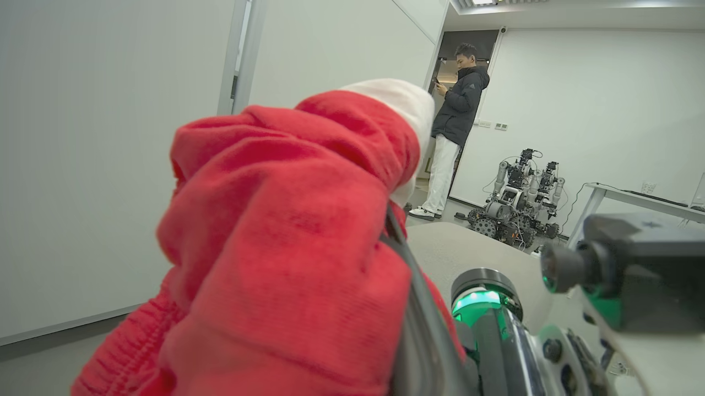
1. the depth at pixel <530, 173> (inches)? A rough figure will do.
101
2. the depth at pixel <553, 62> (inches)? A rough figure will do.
130
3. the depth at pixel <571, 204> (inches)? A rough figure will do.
124
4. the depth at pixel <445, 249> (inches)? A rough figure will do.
34
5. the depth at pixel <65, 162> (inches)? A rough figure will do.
21
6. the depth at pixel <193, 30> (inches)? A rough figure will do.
24
